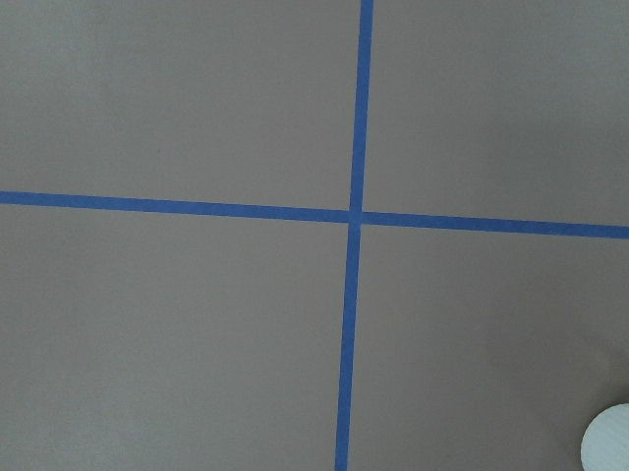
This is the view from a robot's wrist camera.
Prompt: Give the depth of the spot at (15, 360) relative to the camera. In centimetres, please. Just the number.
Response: 35.8

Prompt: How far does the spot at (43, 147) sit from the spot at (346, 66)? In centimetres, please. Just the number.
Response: 24.6

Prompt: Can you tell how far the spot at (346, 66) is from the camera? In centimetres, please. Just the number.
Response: 35.6

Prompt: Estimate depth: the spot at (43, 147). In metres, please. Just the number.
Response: 0.359

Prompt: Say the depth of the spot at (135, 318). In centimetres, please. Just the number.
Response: 35.7

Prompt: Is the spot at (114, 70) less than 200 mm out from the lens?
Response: No

